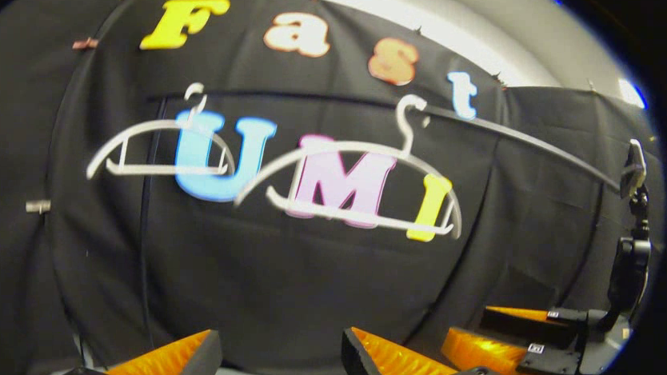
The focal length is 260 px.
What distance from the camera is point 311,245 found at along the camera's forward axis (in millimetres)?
846

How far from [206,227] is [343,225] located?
0.463 metres

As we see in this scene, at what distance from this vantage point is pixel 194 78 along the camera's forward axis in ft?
2.240

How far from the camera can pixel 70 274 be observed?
0.532 m

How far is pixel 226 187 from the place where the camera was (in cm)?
74.0

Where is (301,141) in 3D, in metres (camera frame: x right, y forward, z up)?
(-0.097, 0.810, 0.168)

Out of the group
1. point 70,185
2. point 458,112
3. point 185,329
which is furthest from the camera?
point 458,112

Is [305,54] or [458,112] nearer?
[305,54]

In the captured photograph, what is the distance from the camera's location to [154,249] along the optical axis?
0.708 meters

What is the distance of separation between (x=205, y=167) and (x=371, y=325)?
948 mm

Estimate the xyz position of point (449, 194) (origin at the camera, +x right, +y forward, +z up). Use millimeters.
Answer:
(461, 945, -20)

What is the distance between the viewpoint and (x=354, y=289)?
0.896 m

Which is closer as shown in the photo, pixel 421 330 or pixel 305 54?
pixel 305 54

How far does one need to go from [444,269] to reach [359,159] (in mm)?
629

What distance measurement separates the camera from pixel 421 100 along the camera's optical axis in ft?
3.015

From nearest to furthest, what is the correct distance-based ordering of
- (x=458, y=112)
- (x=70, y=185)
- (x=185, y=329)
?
(x=70, y=185), (x=185, y=329), (x=458, y=112)

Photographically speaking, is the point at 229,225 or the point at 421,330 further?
the point at 421,330

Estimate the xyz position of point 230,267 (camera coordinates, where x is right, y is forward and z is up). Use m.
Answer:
(-0.344, 0.778, -0.308)

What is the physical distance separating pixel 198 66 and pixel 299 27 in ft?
1.321

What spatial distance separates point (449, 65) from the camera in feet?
3.167

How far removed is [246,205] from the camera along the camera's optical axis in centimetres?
77.7

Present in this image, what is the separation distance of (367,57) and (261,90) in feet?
1.451

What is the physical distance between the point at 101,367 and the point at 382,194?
158.2cm
